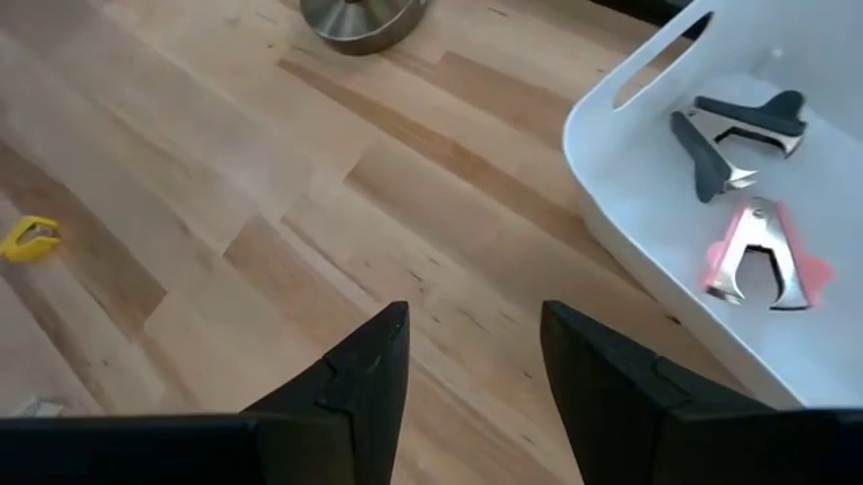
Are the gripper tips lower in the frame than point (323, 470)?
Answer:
no
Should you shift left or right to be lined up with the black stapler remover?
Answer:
right
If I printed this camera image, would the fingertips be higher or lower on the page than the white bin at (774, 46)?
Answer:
lower
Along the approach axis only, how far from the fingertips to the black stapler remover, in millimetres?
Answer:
114 mm
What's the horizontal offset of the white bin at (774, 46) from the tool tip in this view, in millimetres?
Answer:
right by 153 mm
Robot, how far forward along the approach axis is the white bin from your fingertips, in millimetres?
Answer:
136 mm
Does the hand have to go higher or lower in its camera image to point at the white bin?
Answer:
up
